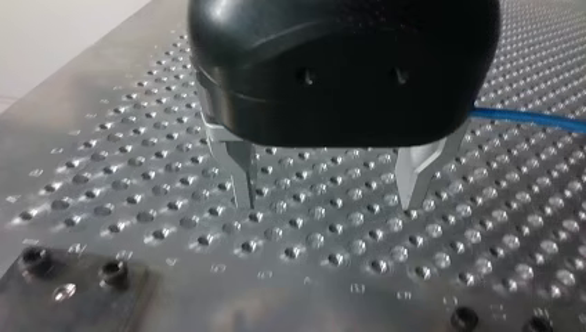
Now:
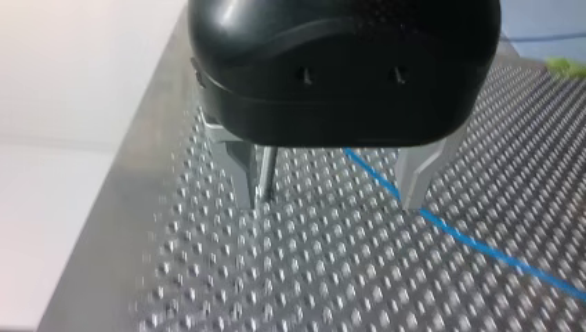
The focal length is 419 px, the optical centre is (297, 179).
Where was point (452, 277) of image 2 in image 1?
[460, 172]
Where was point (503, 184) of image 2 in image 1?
[551, 100]
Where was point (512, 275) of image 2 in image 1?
[544, 180]
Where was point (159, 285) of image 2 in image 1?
[94, 140]
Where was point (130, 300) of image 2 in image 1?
[56, 149]
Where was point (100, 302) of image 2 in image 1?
[22, 146]
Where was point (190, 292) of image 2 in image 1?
[126, 150]
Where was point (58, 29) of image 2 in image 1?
out of view
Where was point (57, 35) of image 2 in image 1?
out of view
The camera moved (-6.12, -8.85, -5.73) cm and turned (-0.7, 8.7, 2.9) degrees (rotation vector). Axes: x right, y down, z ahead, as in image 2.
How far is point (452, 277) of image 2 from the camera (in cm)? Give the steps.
Match in image 1: (460, 172)
Lens distortion: small
Without the rotation = (460, 172) rotated by (0.7, -8.7, -2.9) degrees = (390, 161)
Parallax in y = 161 - 277 = -116 px
Pixels from centre = 161 - 179 = -18 px
Depth = (focal length × move down - pixels from centre × move ahead) / parallax = (419 × (-8.85) - (-18) × (-5.73)) / (-116) = (-3708.15 - 103.14) / (-116) = -3811.29 / (-116) = 32.9 cm
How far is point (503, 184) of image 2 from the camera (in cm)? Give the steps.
Match in image 1: (551, 100)
Lens distortion: small
Without the rotation = (551, 100) rotated by (0.7, -8.7, -2.9) degrees = (467, 90)
Parallax in y = 90 - 184 = -94 px
Pixels from centre = 90 - 179 = -89 px
Depth = (focal length × move down - pixels from centre × move ahead) / parallax = (419 × (-8.85) - (-89) × (-5.73)) / (-94) = (-3708.15 - 509.97) / (-94) = -4218.12 / (-94) = 44.9 cm
